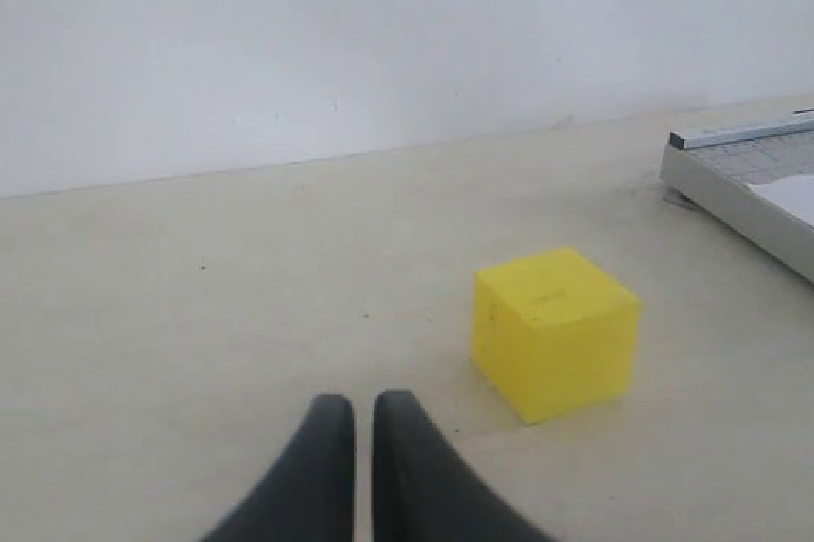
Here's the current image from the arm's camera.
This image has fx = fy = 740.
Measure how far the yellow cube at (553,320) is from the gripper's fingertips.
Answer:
~26.0 cm
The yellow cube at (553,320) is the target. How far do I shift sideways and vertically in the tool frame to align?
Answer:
right by 10.0 cm, then down by 7.8 cm
